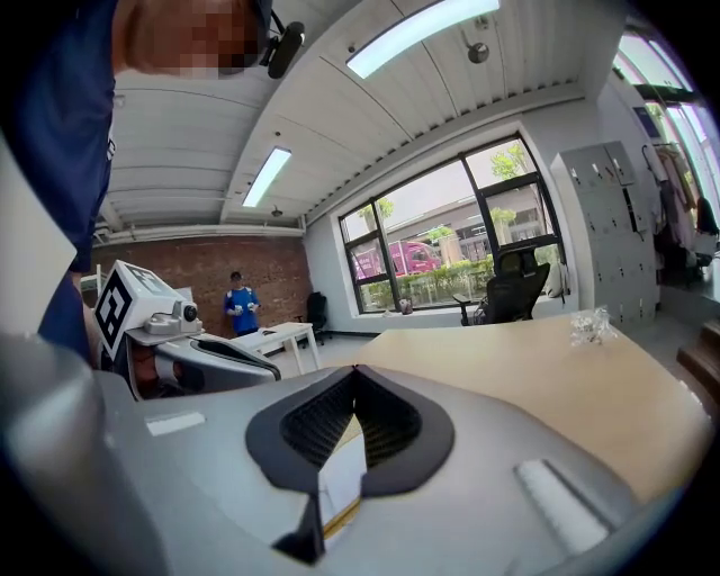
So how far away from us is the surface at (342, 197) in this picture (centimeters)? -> 292.0 cm
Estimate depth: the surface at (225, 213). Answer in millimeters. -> 2200 mm
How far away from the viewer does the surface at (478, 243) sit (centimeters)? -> 208.2 cm
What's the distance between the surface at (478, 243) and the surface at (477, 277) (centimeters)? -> 48.6 cm
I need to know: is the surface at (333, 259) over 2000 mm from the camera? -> Yes
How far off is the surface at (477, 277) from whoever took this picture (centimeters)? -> 215.8 cm
